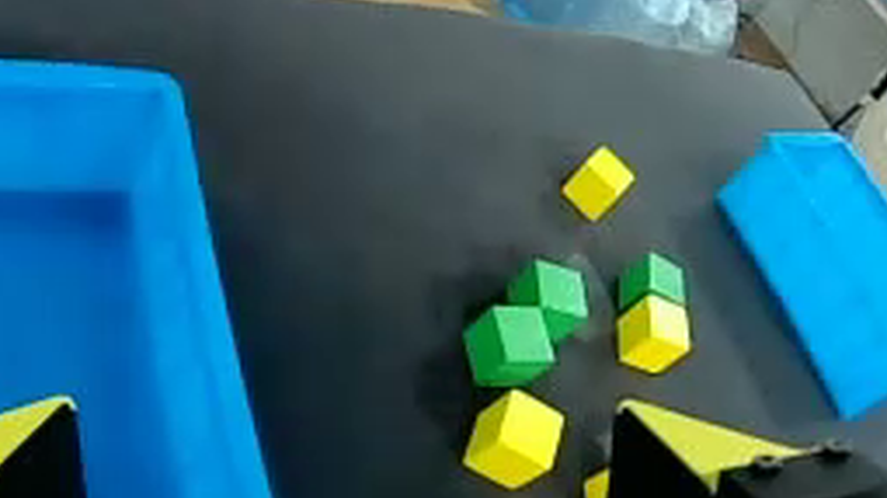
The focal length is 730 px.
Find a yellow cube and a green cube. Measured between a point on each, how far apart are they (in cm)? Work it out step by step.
Yellow cube: pixel (513, 433), depth ≈ 29.5 cm
Green cube: pixel (506, 346), depth ≈ 32.8 cm
Difference in the image plane ≈ 3.1 cm
Depth difference = 32.8 - 29.5 = 3.3 cm
Straight-line distance = √(difference in the image plane² + depth difference²) = √(3.1² + 3.3²) = 4.5 cm
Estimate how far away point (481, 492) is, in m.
0.301
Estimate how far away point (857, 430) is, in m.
0.428
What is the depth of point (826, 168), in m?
0.587
